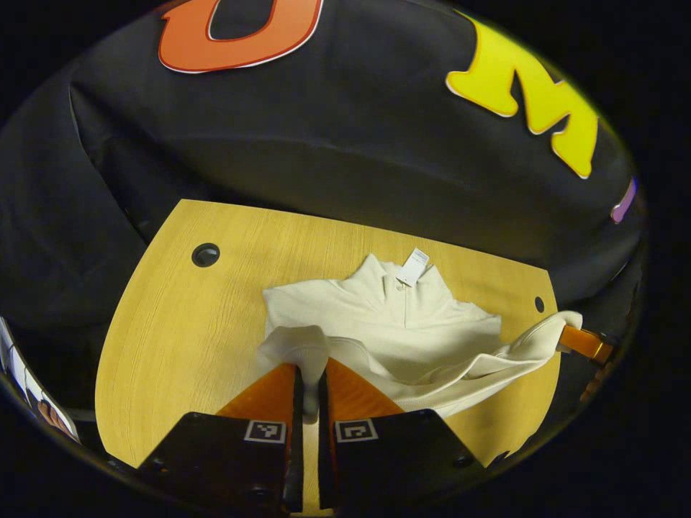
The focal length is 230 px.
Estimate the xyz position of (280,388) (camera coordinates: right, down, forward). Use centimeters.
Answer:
(-2.7, 6.6, 8.5)

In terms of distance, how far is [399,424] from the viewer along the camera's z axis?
0.06 meters

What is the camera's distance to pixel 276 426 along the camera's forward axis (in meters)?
0.05

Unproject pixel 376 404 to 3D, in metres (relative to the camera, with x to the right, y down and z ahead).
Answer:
(0.015, 0.067, 0.076)

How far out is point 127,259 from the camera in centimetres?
46.4

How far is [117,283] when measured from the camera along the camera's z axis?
462 mm

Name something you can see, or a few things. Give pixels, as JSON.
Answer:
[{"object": "wooden table", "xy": [178, 338]}, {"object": "cream zip-neck garment", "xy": [401, 324]}]

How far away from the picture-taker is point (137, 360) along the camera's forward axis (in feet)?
0.75

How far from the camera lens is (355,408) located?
0.07 meters

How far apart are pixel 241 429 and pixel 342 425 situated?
3.3 cm

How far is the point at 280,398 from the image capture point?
0.250 ft

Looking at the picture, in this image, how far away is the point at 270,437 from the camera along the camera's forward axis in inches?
1.89
